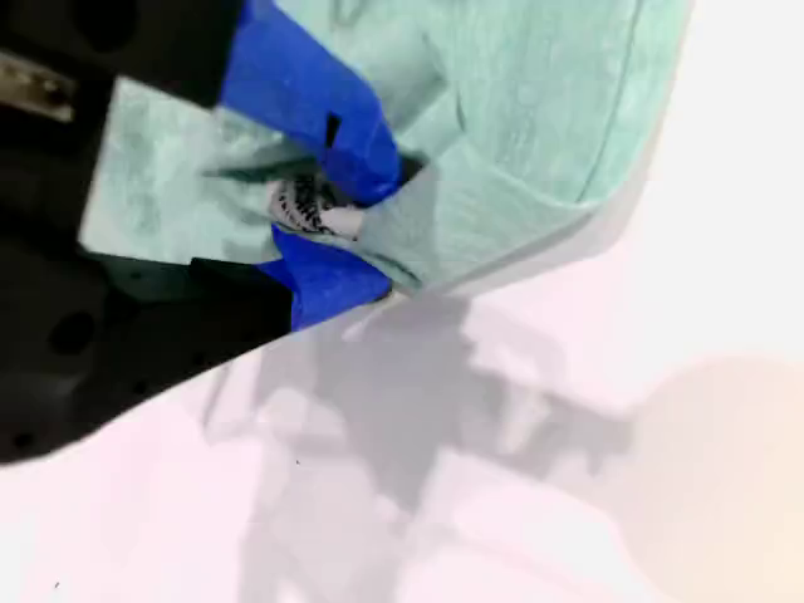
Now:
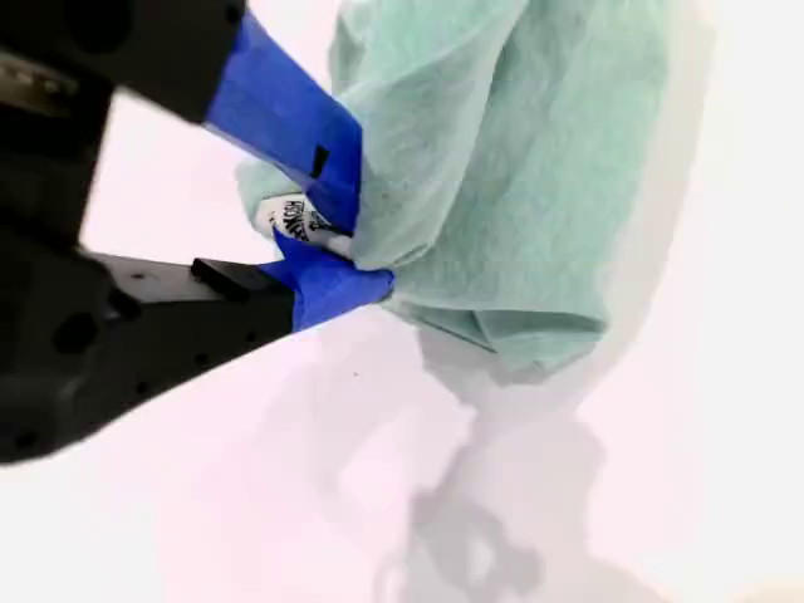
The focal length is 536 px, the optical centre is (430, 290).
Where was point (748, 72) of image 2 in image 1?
out of view
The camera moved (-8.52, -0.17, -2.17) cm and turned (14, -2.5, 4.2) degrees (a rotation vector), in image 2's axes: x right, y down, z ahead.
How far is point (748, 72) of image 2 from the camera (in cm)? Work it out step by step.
Same point in image 1: out of view, so can't triangulate
Depth ≈ 14.8 cm
